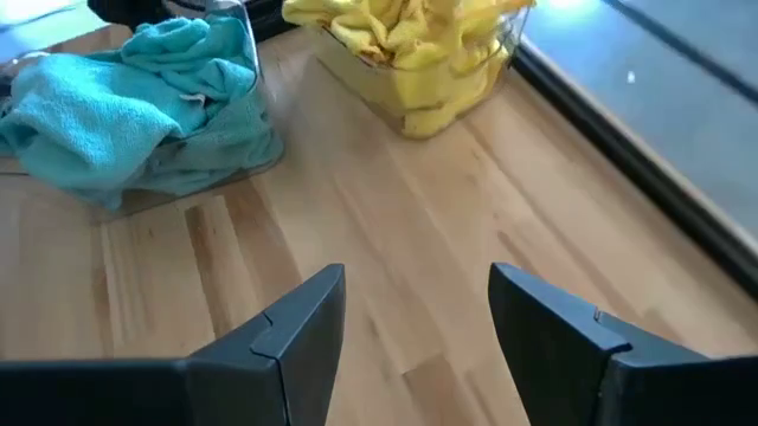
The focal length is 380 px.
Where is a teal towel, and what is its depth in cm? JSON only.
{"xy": [140, 116], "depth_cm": 31.7}
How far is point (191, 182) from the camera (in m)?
0.399
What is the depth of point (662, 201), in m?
0.343
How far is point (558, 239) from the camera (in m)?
0.346
